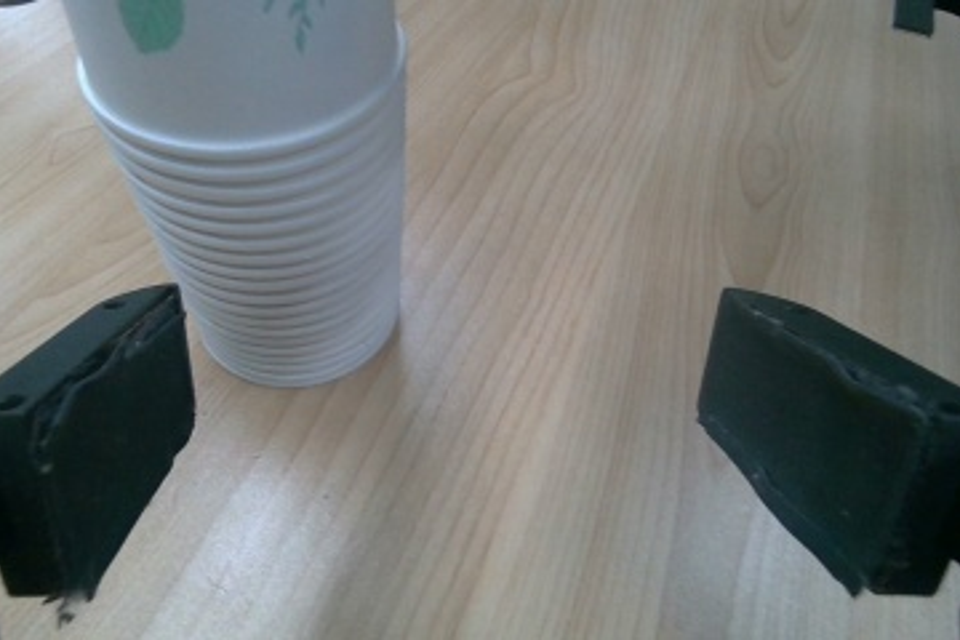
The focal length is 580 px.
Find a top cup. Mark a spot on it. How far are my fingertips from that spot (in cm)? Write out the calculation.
Where the fingertips would meet: at (436, 295), depth ≈ 10.8 cm
Top cup: at (228, 76), depth ≈ 10.1 cm
Forward = object depth - fingertip depth = 10.1 - 10.8 = -0.7 cm
Right of the fingertips ≈ -3.7 cm
Down from the fingertips ≈ -3.8 cm
Straight-line distance = √(forward² + right² + down²) = √((-0.7)² + (-3.7)² + (-3.8)²) = 5.3 cm
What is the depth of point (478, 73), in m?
0.298
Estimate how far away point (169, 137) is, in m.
0.112
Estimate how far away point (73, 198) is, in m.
0.236
